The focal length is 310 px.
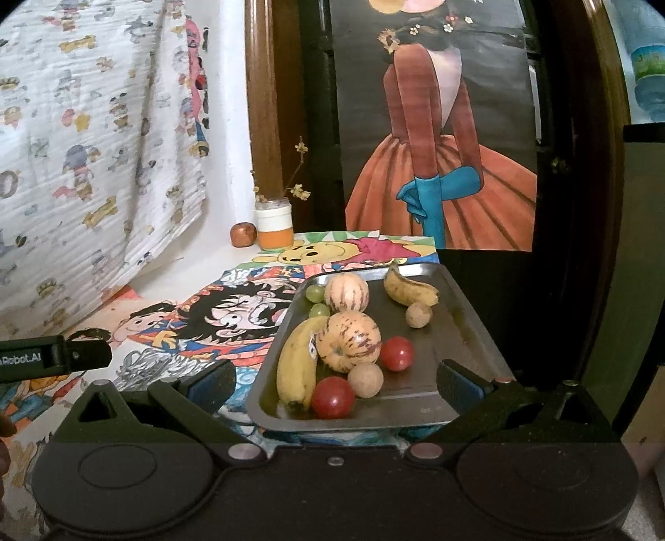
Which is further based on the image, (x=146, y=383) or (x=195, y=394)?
(x=146, y=383)

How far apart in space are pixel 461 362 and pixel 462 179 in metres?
0.735

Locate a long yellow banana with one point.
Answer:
(295,362)

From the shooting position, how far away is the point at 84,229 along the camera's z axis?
0.340 m

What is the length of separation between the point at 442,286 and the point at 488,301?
669 millimetres

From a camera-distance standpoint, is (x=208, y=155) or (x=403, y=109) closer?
(x=208, y=155)

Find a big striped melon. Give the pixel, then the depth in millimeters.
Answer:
[349,341], 244 millimeters

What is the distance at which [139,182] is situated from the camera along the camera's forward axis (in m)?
0.457

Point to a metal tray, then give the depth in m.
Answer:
[465,316], 0.303 m

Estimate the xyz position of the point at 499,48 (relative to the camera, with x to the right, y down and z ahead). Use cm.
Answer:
(49.5, -71.9, 62.8)

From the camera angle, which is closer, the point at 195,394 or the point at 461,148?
the point at 195,394

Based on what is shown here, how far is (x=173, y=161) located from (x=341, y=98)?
0.554m

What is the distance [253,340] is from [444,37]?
962 millimetres

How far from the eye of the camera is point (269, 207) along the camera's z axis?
25.99 inches

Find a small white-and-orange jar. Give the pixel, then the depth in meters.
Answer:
(274, 229), 0.667 meters

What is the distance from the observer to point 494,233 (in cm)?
86.0

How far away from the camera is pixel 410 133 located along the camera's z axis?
809 millimetres

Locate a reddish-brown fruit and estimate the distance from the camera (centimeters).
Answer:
[243, 234], 72.2 centimeters

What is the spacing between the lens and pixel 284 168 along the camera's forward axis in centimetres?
74.2

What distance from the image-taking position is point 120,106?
1.152 feet

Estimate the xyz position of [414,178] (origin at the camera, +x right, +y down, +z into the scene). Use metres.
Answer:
(0.232, -0.321, 0.860)

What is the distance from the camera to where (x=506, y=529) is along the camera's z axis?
3.2 centimetres

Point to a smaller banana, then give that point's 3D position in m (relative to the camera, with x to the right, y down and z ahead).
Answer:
[410,286], at (0.086, -0.001, 0.351)
